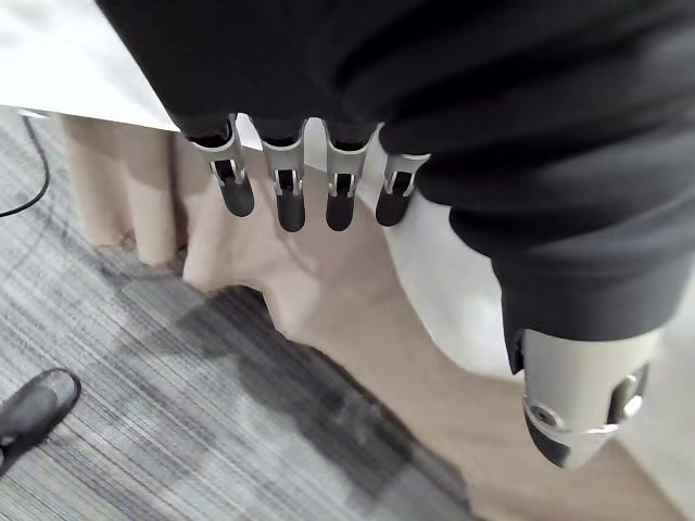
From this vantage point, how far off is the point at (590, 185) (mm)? 46mm
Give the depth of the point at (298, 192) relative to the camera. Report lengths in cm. 17.1cm
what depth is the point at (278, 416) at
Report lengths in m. 0.556m
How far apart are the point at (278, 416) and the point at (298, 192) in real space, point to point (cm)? 49.0cm
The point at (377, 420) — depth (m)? 0.610m
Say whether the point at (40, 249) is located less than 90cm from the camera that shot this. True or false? True
